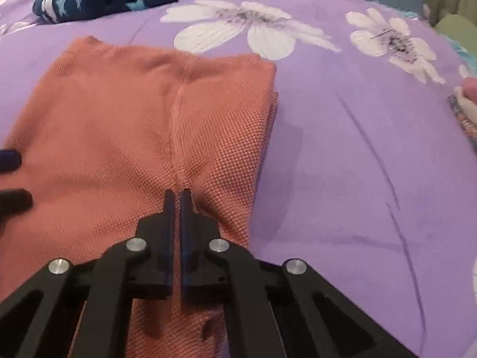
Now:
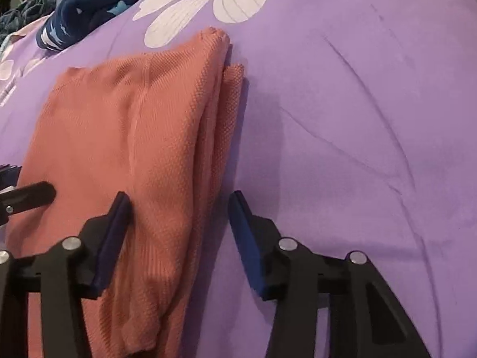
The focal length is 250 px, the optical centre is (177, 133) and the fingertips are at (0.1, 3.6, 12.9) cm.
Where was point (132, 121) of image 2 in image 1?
[172, 109]
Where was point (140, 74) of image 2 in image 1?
[179, 69]
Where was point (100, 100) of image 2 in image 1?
[129, 78]
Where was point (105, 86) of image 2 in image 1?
[136, 67]
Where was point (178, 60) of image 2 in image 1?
[226, 70]
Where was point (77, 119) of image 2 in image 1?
[96, 88]
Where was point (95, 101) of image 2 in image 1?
[121, 77]
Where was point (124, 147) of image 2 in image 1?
[162, 130]
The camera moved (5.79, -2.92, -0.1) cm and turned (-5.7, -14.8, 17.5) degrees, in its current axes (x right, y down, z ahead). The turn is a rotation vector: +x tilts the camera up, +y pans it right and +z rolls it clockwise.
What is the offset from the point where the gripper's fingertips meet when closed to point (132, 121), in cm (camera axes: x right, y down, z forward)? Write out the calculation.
In image 1: (172, 109)
Lens distortion: small
Corrected for the turn = (172, 109) rotated by (5.7, 14.8, -17.5) degrees = (226, 76)
Disparity in x = 226 − 132 = 94 px
Pixels from centre = 226 − 177 = 49 px
Depth = (focal length × move right − pixels from centre × move ahead) ÷ disparity = (250 × 5.79 − 49 × (-0.1)) ÷ 94 = (1447.5 − (-4.9)) ÷ 94 = 1452.4 ÷ 94 = 15.5 cm
Right of the camera = (x − centre x) × depth ÷ focal length = (132 − 177) × 15.5 ÷ 250 = -2.8 cm
Down from the camera = (y − centre y) × depth ÷ focal length = (121 − 133) × 15.5 ÷ 250 = -0.7 cm
Offset = (right, down, depth) − fingertips = (-2.8, -0.7, 15.5) − (0.1, 3.6, 12.9) = (-2.9, -4.3, 2.6) cm
Between the fingers? no
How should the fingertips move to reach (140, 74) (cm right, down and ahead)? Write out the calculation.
In image 1: (179, 69)
Lens distortion: small
Corrected for the turn = (179, 69) rotated by (5.7, 14.8, -17.5) degrees = (220, 32)
Disparity in x = 220 − 140 = 80 px
Pixels from centre = 220 − 177 = 43 px
Depth = (focal length × move right − pixels from centre × move ahead) ÷ disparity = (250 × 5.79 − 43 × (-0.1)) ÷ 80 = (1447.5 − (-4.3)) ÷ 80 = 1451.8 ÷ 80 = 18.1 cm
Right of the camera ≈ -2.8 cm
Down from the camera ≈ -4.4 cm
Offset = (right, down, depth) − fingertips = (-2.8, -4.4, 18.1) − (0.1, 3.6, 12.9) = (-2.9, -8.0, 5.2) cm
Between the fingers? no
